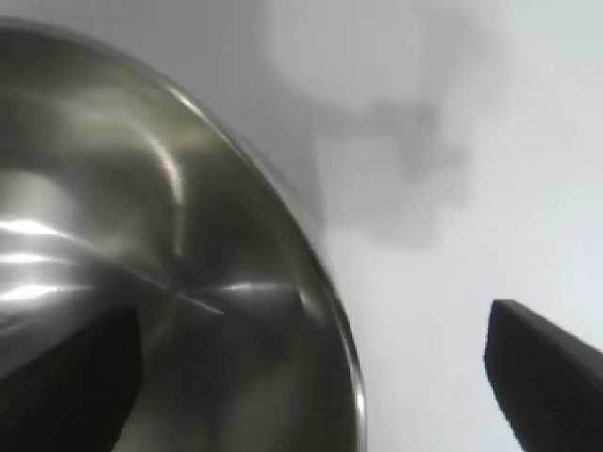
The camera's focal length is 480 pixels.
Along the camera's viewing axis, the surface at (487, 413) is 233 millimetres out.
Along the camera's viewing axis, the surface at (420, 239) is 235 millimetres out.
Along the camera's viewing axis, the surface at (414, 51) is 229 millimetres out.
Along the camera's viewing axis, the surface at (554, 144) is 216 millimetres out.
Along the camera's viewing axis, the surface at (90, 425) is 97 millimetres out.
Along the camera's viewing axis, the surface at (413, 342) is 240 millimetres out.
